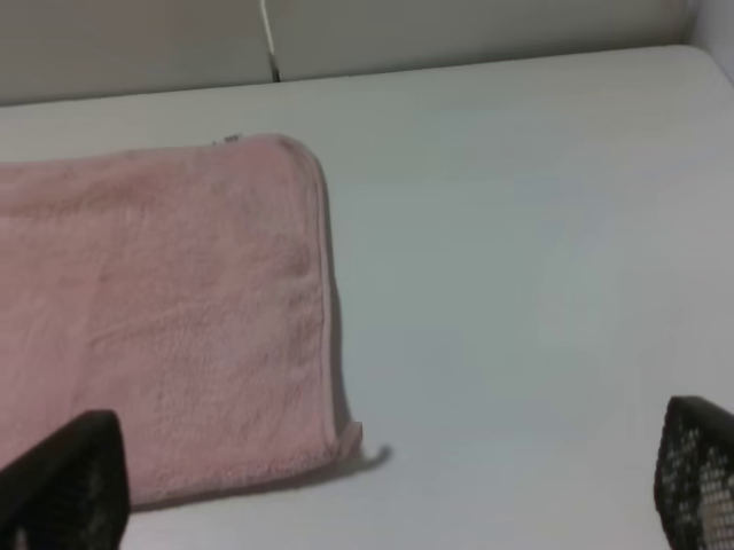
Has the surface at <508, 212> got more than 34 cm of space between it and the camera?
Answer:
Yes.
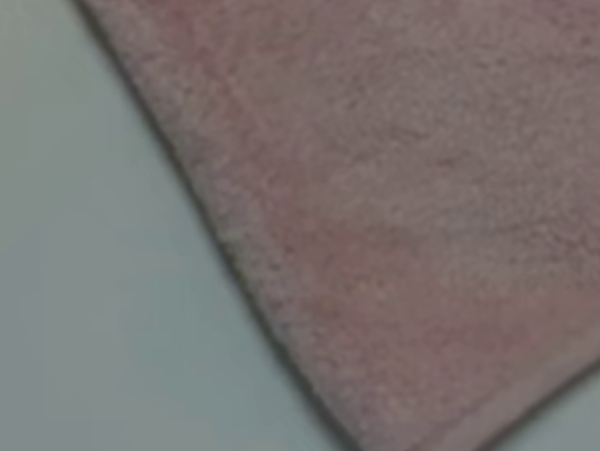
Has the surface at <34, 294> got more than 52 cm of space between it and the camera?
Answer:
No.
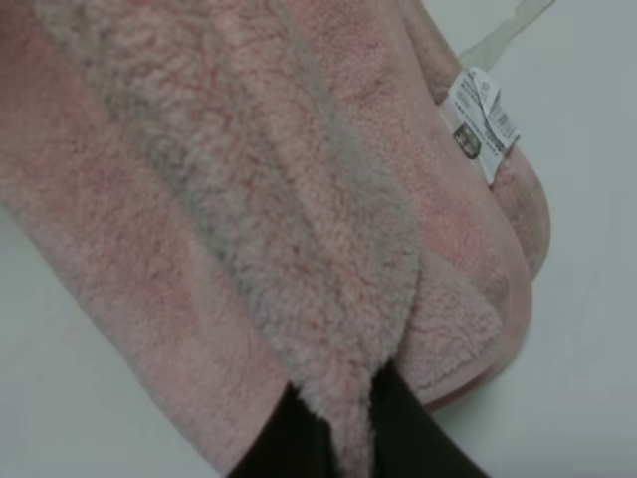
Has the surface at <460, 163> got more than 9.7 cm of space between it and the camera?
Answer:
Yes.
